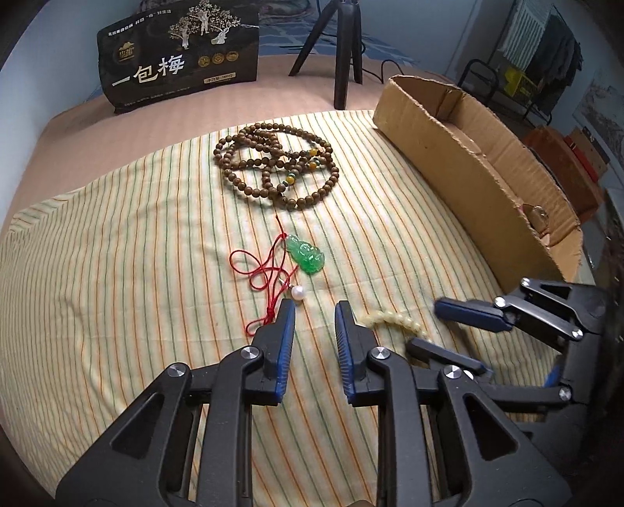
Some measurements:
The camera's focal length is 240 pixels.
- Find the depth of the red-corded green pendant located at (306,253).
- Its depth is about 15.6 centimeters.
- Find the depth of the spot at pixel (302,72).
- Its depth is about 32.6 centimeters.
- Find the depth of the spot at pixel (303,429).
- Its depth is about 10.5 centimeters.
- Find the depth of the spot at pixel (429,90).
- Its depth is about 23.2 centimeters.
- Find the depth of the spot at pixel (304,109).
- Its depth is about 25.5 centimeters.
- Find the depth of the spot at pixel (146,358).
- Its depth is about 10.9 centimeters.
